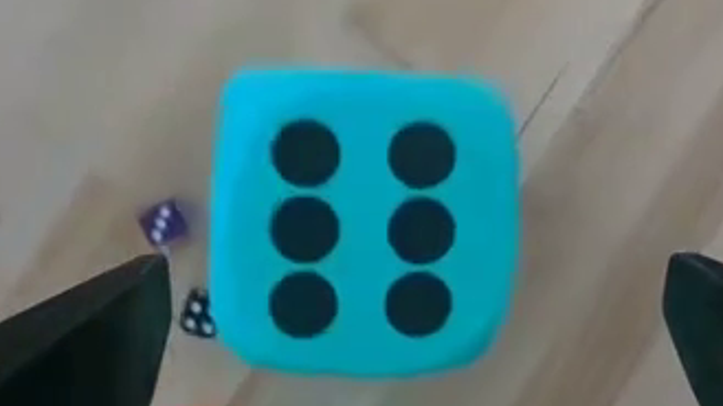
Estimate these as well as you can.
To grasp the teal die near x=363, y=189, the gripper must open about 7.7 cm.
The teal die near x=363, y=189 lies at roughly 17.8 cm from the camera.
